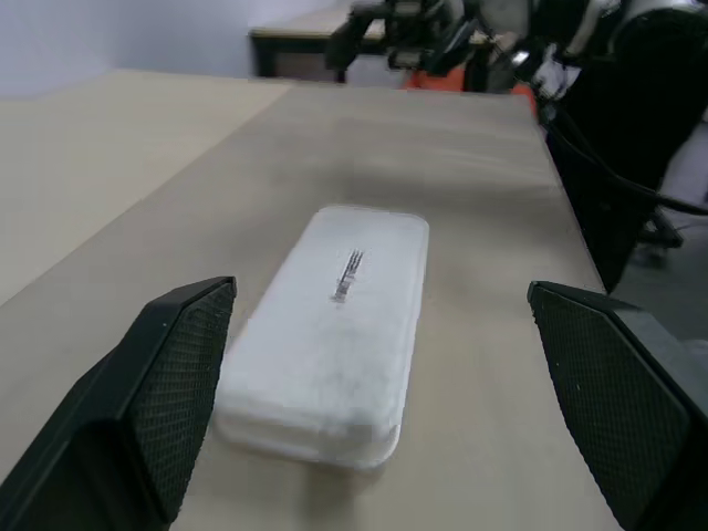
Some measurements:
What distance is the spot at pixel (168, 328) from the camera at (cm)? ~6.9 cm.
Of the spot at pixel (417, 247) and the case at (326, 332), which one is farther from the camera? The spot at pixel (417, 247).
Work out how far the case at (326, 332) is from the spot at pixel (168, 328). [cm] ~15.1 cm.
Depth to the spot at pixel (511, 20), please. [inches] ~14.2 in.
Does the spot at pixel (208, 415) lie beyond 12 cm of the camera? No.
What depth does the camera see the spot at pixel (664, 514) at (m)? ~0.060 m.
